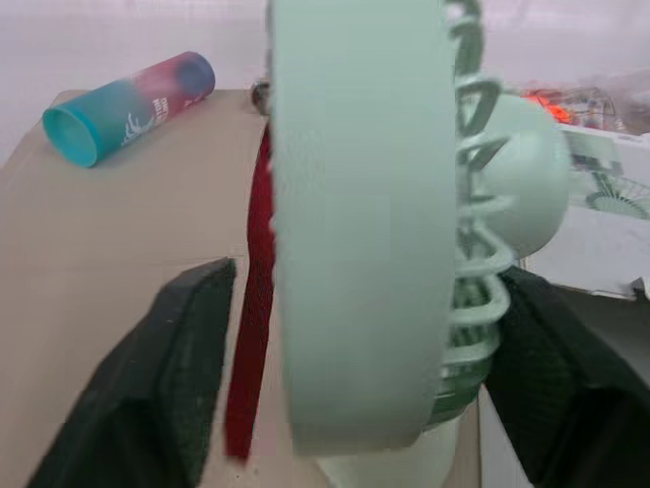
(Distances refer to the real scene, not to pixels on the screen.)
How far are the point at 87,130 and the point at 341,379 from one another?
418 millimetres

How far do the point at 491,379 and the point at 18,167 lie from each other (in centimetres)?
48.8

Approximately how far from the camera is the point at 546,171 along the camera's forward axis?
101 mm

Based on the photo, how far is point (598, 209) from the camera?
0.909ft

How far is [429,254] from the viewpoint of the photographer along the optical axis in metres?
0.059

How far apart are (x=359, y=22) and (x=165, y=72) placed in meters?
0.518

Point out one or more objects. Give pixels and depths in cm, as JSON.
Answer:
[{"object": "pink-and-teal tumbler", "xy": [128, 108], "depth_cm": 43.1}]

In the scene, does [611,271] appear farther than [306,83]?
Yes

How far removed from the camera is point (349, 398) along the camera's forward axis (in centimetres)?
6.5

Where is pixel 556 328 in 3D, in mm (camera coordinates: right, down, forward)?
(38, 15, 66)

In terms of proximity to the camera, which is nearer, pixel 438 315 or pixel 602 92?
pixel 438 315

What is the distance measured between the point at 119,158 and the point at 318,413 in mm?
447

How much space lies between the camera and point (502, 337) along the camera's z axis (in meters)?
0.077

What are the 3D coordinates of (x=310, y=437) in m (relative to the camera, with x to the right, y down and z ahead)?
(-0.003, 0.035, 0.071)

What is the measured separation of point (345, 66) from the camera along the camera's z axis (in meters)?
0.060

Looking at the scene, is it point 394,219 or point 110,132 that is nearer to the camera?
point 394,219

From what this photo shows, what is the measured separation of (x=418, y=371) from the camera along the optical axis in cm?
6.4

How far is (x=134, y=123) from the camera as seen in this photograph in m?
0.440
